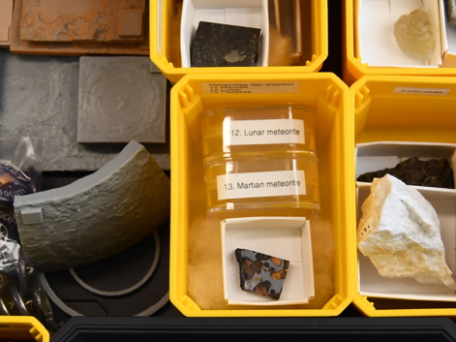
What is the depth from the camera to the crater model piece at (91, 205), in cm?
63.3
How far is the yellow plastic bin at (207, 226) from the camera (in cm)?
61.1
